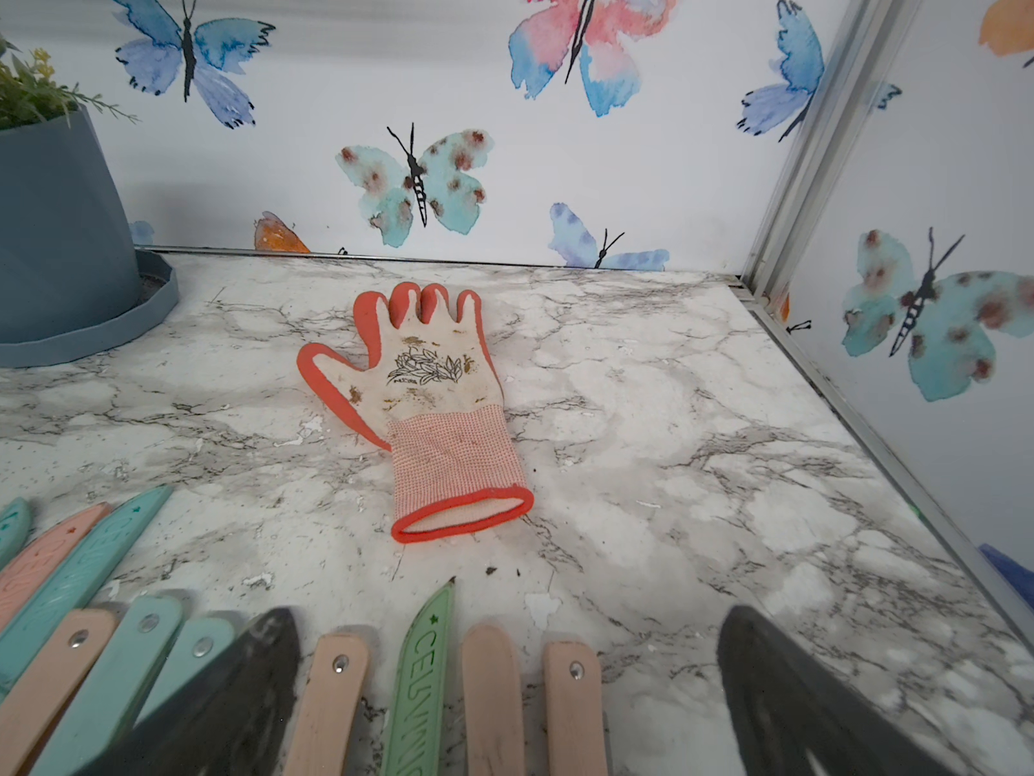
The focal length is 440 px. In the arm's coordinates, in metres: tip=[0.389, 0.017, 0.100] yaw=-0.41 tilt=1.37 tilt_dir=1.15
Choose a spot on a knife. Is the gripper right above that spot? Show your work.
Knife: pixel (114, 542)
Spot straight below the gripper: (486, 756)
Gap right in the image ≈ -0.172 m
Gap up in the image ≈ 0.070 m
Image right, in the arm's axes = (cos(yaw), sin(yaw)) = (cos(-0.41), sin(-0.41)) = (0.917, -0.399)
Image up, in the arm's axes = (-sin(yaw), cos(yaw)) = (0.399, 0.917)
Move = gap right × image right + gap up × image up = -0.172 × (0.917, -0.399) + 0.070 × (0.399, 0.917) = (-0.130, 0.133) m
Goal = tip + move = (0.389, 0.017) + (-0.130, 0.133) = (0.259, 0.150) m
Length of the move = √((-0.130)² + 0.133²) = 0.186 m
Lined up (within 0.02 m)? 0.186 ≥ 0.02, so no
